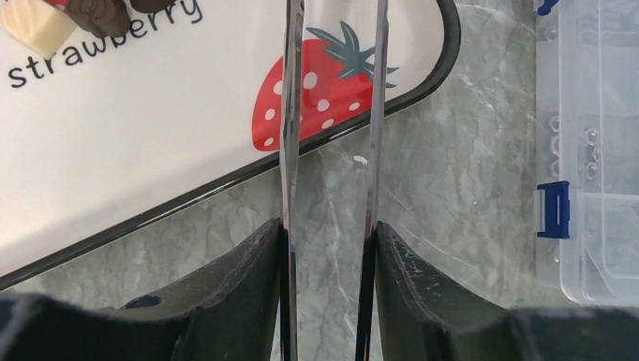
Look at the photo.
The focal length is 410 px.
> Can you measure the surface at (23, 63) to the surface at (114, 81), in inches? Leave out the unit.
2.0
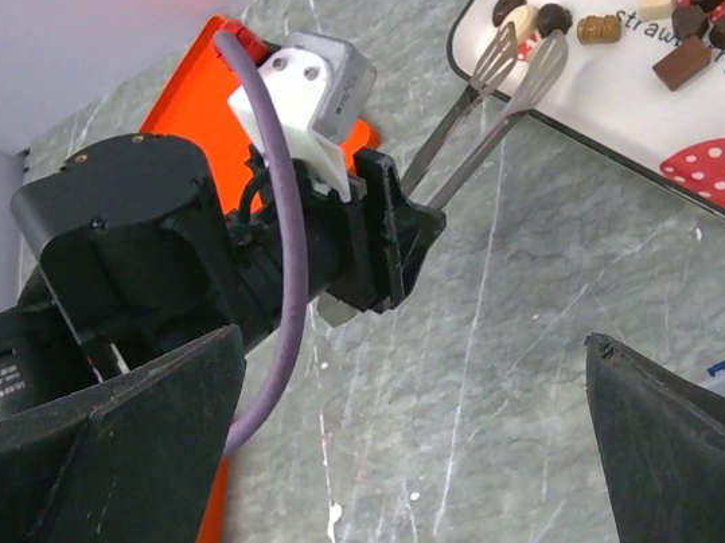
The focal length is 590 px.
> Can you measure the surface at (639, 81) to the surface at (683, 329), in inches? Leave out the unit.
7.5
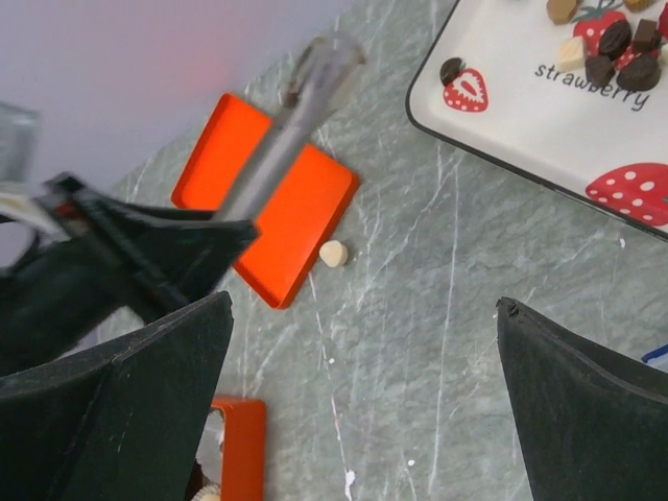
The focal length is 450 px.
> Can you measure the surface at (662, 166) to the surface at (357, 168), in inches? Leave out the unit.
12.7
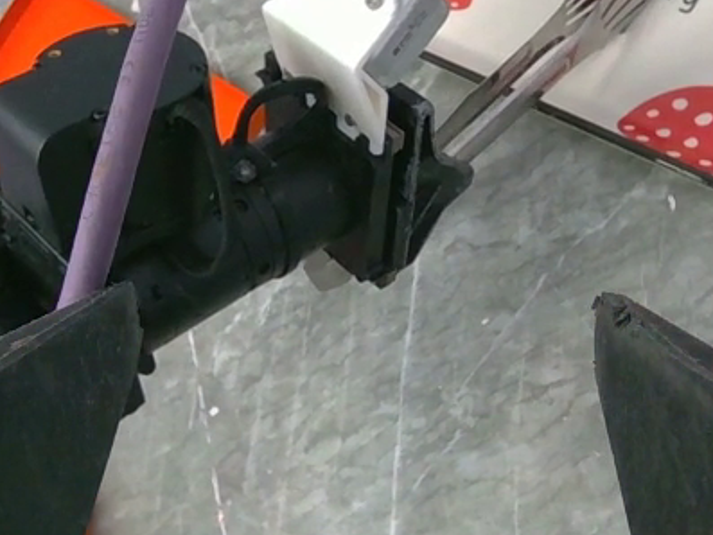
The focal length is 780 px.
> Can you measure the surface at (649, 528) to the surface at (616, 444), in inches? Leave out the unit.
0.7
